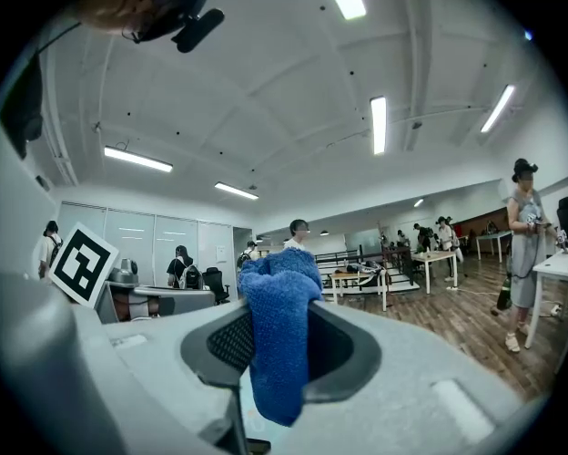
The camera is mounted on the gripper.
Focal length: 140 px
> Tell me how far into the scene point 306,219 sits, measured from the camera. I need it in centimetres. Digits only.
410.2
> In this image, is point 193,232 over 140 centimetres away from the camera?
Yes.
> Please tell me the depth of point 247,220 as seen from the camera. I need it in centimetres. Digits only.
473.7
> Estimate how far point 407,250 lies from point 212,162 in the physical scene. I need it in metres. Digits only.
5.271
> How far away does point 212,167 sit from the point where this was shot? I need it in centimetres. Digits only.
316.7
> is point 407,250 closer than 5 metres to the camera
Yes.
